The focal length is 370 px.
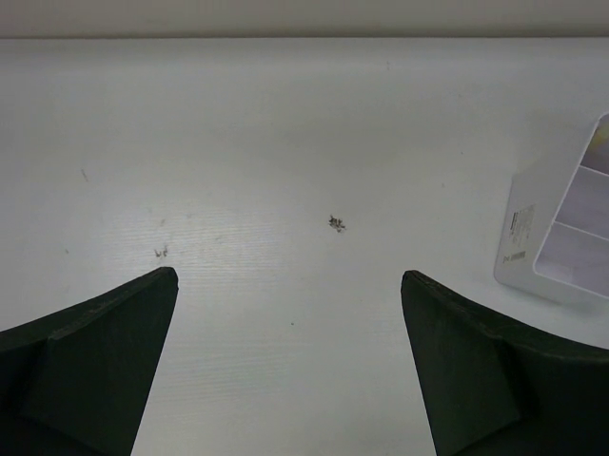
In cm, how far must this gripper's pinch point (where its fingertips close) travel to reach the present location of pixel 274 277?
26.4

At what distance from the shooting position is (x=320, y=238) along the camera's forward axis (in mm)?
424

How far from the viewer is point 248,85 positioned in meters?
0.469

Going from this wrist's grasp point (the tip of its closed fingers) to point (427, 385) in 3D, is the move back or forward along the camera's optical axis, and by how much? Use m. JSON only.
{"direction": "back", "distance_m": 0.030}

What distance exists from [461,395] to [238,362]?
324mm

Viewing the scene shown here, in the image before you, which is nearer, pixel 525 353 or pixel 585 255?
pixel 525 353

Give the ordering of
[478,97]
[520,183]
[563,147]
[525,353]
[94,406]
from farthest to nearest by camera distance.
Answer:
1. [478,97]
2. [520,183]
3. [563,147]
4. [94,406]
5. [525,353]

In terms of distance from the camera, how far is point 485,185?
45.1 cm

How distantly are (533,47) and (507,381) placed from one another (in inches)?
23.25

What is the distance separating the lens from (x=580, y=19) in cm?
49.7

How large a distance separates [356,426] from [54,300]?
343mm

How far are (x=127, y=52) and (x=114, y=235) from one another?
24.2 centimetres

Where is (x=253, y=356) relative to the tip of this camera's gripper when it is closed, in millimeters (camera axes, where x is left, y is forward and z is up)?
(44, 239, -112)

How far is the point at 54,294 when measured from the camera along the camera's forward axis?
0.394m

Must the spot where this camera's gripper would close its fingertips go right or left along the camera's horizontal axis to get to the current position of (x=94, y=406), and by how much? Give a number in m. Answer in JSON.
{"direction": "left", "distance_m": 0.046}

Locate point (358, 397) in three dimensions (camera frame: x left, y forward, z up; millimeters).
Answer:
(-60, 383, -170)

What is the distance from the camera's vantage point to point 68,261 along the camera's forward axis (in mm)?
404

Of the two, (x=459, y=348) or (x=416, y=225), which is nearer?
(x=459, y=348)

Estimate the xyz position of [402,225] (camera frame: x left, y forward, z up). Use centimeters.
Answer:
(-11.9, 43.3, 1.0)

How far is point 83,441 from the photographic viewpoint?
0.288 ft

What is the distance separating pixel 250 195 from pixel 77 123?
0.230 m

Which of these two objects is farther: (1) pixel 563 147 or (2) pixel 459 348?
(1) pixel 563 147

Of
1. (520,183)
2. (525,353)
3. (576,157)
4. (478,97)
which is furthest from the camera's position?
(478,97)

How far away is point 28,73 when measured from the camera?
1.503ft

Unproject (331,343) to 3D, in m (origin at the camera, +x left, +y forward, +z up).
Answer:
(-0.033, 0.395, -0.117)

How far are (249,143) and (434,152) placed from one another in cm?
22.7

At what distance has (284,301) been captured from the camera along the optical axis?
40.4 centimetres
